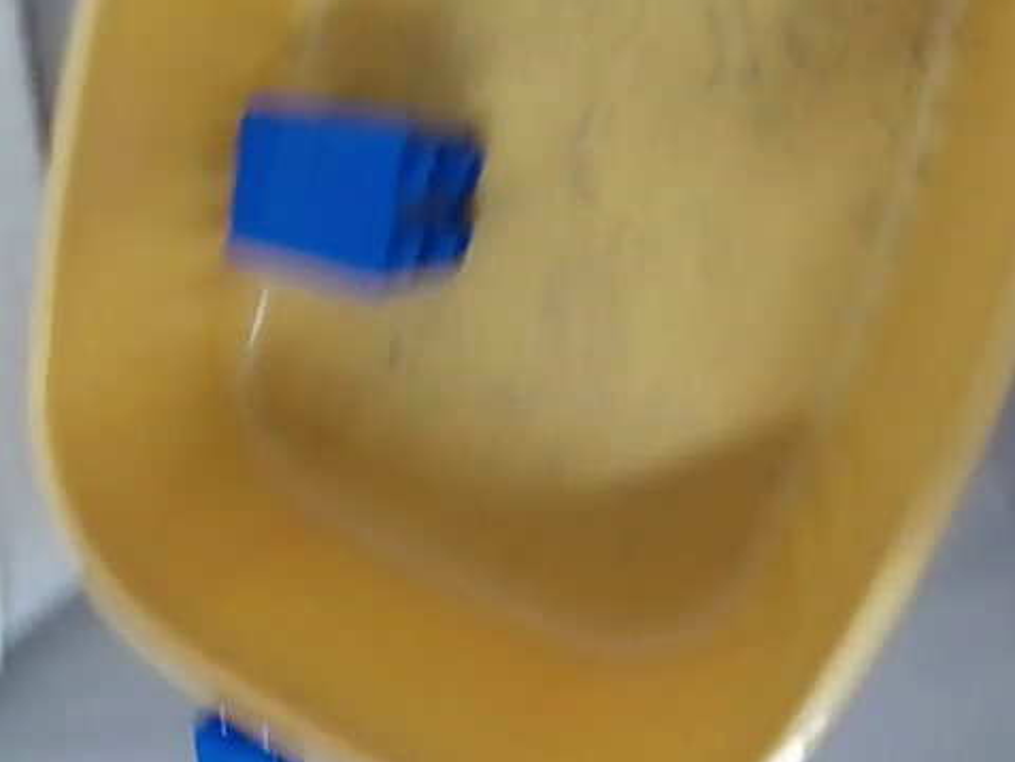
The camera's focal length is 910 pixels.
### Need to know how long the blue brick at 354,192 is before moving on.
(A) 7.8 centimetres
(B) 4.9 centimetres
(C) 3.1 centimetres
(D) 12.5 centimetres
B

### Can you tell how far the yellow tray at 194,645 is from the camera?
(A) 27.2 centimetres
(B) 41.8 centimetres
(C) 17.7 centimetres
C

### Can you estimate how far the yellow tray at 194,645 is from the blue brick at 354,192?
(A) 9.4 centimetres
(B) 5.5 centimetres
A

